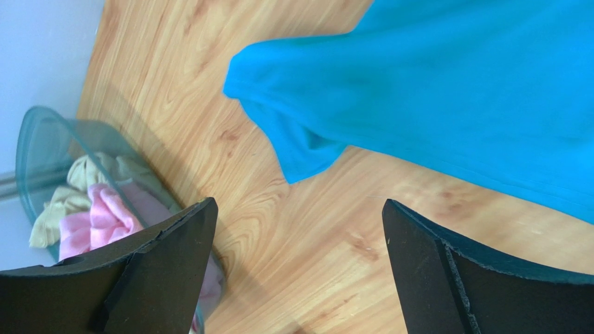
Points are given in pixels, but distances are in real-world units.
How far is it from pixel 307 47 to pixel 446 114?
11.1cm

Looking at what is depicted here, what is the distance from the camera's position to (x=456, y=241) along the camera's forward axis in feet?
0.302

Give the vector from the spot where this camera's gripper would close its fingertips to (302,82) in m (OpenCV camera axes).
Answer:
(0.002, -0.084, 0.074)

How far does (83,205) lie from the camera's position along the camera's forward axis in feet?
1.419

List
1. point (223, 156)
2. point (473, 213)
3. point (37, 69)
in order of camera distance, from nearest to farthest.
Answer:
point (473, 213) < point (223, 156) < point (37, 69)

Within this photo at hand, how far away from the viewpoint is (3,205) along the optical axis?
1.523 feet

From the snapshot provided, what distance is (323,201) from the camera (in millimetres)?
292

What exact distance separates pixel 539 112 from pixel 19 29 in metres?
0.498

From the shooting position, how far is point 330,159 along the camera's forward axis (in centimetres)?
26.6

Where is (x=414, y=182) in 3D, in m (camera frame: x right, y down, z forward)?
(0.092, 0.010, 0.246)

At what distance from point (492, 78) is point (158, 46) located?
33.6 centimetres

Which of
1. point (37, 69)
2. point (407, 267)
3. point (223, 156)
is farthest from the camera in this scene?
point (37, 69)

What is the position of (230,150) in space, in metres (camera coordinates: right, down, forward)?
(-0.077, -0.022, 0.332)

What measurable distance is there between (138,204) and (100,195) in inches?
1.53

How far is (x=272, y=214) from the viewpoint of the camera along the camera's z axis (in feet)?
1.076

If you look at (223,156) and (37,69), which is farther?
(37,69)

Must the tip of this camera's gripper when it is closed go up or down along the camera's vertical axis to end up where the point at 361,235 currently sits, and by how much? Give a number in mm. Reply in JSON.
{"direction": "down", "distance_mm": 42}

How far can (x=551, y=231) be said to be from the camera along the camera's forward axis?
20.8 cm

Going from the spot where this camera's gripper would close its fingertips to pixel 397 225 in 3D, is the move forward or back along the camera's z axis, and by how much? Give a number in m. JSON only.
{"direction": "back", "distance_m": 0.023}

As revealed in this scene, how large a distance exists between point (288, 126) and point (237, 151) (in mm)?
88

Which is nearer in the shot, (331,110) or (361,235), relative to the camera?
(331,110)

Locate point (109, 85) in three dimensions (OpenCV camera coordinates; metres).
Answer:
(-0.262, -0.116, 0.408)

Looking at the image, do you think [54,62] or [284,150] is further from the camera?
[54,62]

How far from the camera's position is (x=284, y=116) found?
259mm

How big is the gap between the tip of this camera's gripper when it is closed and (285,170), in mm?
142

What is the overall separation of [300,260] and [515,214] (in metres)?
0.201

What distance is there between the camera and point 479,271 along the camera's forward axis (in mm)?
69
